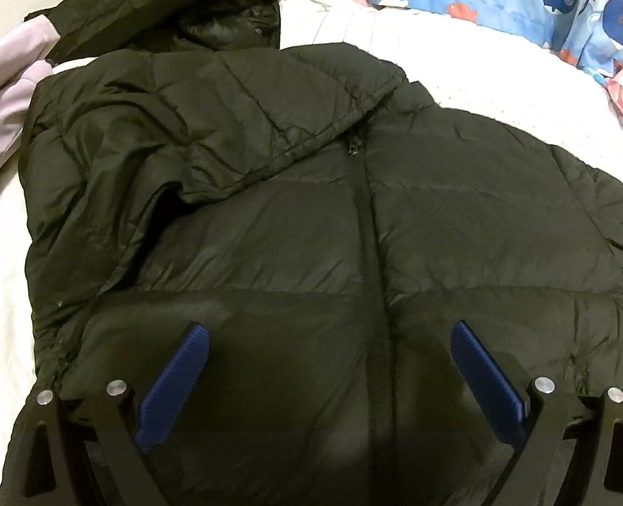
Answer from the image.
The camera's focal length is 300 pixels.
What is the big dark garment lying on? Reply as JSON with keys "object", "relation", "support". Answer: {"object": "dark jacket", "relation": "on", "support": "white sheet"}
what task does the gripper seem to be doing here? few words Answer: folding a jacket
camera to the spot at (x=540, y=265) distance pls Answer: 14.9 cm
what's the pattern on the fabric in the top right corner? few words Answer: blue with colorful printed shapes
